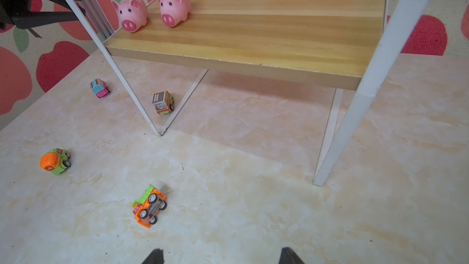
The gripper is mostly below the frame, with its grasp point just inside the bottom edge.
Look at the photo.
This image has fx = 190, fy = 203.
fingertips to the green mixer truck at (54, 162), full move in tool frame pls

0.296 m left, 0.078 m down and 0.231 m forward.

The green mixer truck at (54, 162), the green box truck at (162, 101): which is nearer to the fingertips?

The green box truck.

